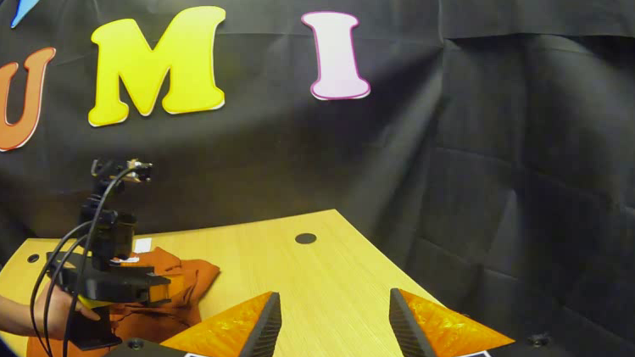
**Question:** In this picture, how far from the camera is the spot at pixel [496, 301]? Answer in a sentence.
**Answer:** The camera is 673 mm from the spot at pixel [496, 301].

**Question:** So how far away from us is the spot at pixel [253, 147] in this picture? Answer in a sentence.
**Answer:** The spot at pixel [253, 147] sits about 686 mm away.

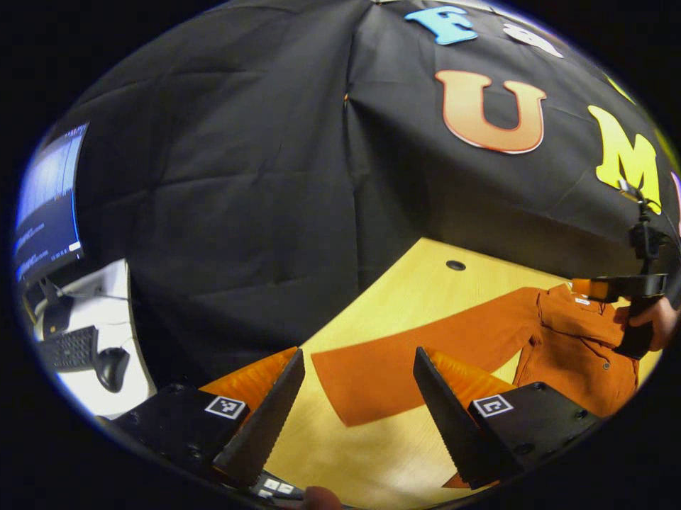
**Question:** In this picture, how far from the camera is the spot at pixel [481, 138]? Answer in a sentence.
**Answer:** The camera is 418 mm from the spot at pixel [481, 138].

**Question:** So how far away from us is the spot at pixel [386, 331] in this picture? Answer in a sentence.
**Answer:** The spot at pixel [386, 331] sits about 328 mm away.

